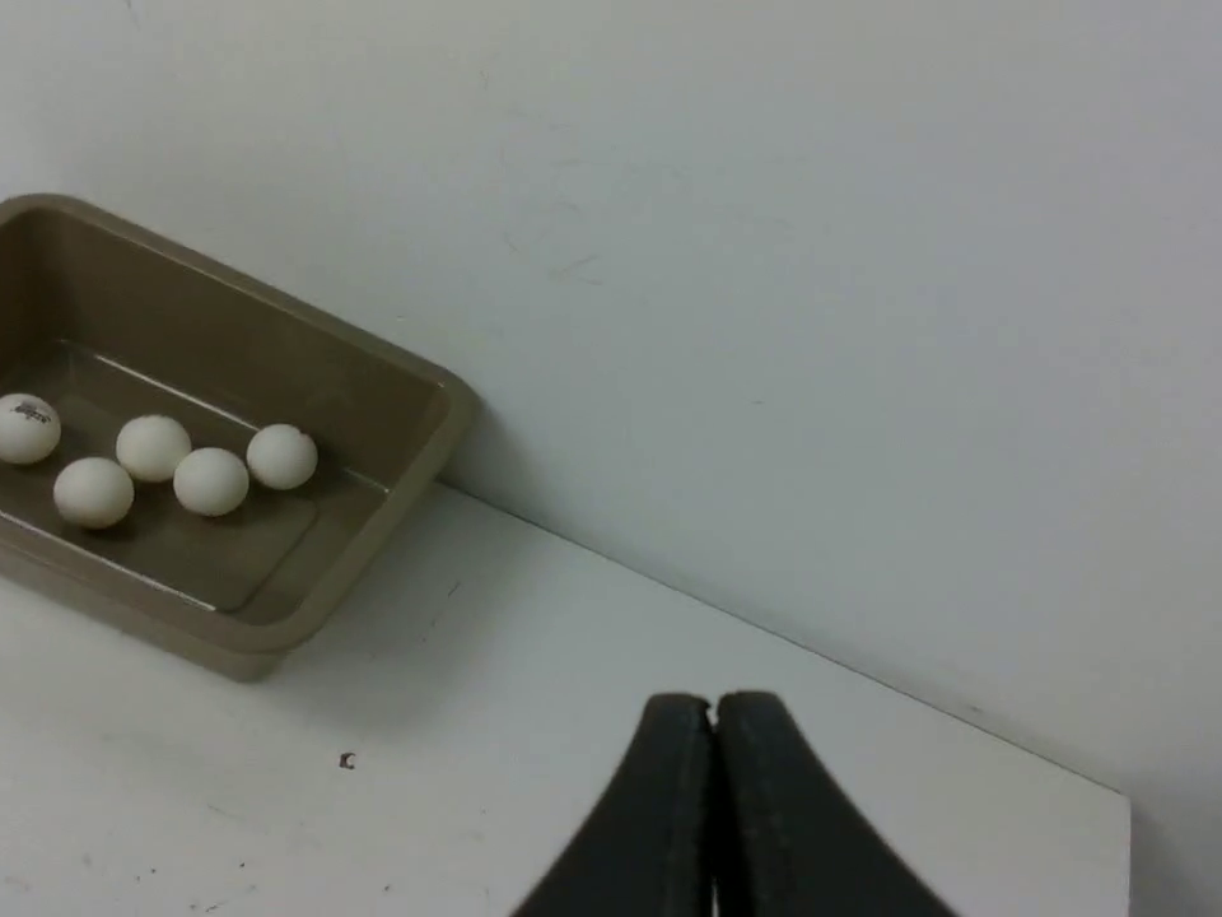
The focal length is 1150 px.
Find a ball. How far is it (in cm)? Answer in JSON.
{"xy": [21, 428], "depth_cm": 63.6}
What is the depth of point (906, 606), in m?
0.71
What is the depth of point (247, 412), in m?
0.73
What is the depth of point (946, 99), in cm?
49.5
